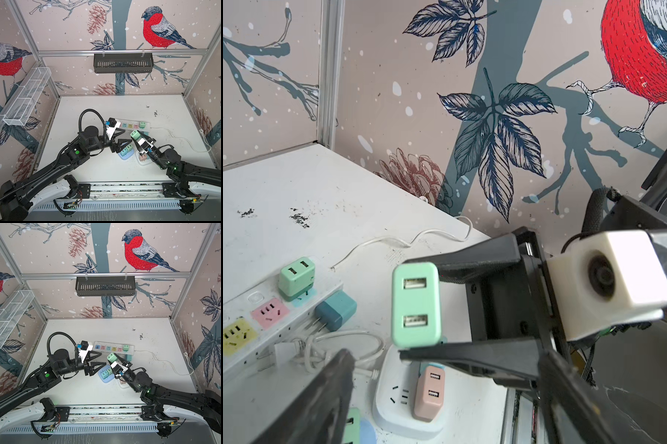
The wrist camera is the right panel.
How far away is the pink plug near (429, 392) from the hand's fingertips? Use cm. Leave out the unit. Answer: 23.7
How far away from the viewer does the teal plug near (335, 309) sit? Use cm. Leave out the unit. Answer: 37.4
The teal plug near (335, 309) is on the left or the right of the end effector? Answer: left
